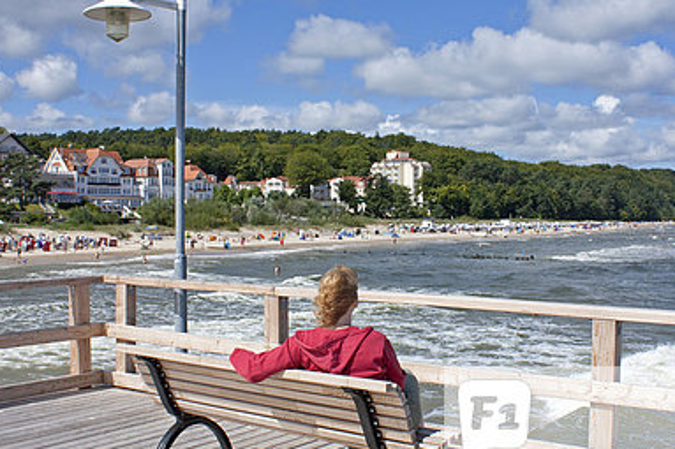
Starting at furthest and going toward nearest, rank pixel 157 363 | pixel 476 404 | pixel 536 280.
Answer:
pixel 536 280
pixel 476 404
pixel 157 363

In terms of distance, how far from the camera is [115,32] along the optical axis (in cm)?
713

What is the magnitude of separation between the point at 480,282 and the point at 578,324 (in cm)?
1877

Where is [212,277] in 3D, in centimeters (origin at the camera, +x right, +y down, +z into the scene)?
(-607, 258, 3779)

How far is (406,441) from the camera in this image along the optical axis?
3.24 m

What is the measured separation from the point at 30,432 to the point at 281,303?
1.91 metres

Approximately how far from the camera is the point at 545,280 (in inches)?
1536

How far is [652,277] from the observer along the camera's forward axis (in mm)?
41096

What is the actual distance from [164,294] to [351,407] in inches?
1068

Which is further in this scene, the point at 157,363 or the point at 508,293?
the point at 508,293

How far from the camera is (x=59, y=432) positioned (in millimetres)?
5292

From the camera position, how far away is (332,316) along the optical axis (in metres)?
3.57

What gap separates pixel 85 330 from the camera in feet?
21.3

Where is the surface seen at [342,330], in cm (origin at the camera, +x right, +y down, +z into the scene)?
(2, 48, 350)

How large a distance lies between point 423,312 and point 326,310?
1902 centimetres

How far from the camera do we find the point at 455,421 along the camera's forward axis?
8655mm

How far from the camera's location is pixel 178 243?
274 inches

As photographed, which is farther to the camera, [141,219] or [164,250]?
[141,219]

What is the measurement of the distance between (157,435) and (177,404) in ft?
4.07

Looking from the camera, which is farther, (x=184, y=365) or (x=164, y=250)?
(x=164, y=250)

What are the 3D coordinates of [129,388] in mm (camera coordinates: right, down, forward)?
(-1752, 1383, 6547)

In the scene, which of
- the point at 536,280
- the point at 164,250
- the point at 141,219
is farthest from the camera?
the point at 141,219

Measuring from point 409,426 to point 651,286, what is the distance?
35636mm
